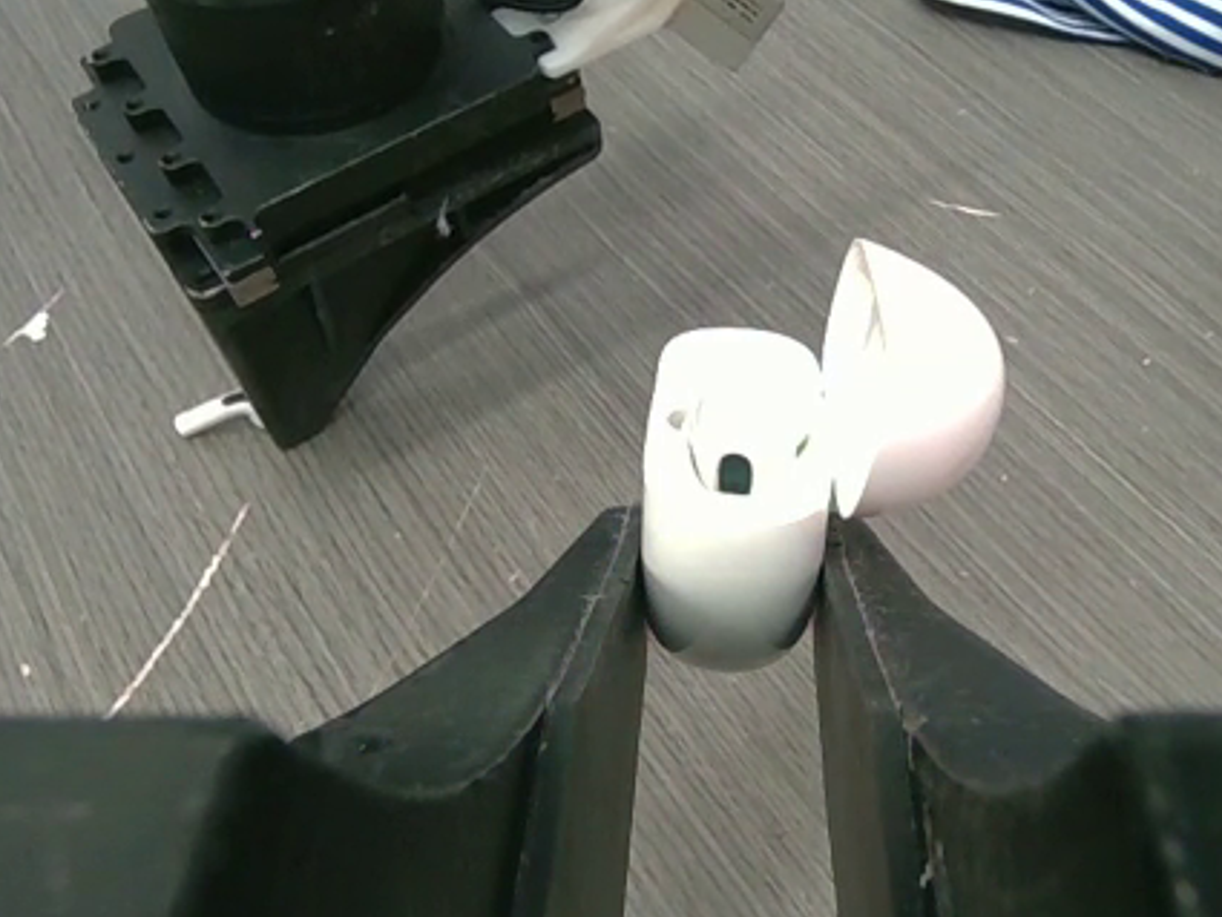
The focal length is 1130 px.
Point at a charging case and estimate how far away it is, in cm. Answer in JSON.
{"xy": [772, 438], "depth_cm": 12.4}
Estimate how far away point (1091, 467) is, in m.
0.322
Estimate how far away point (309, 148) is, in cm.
22.8
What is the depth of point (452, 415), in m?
0.316
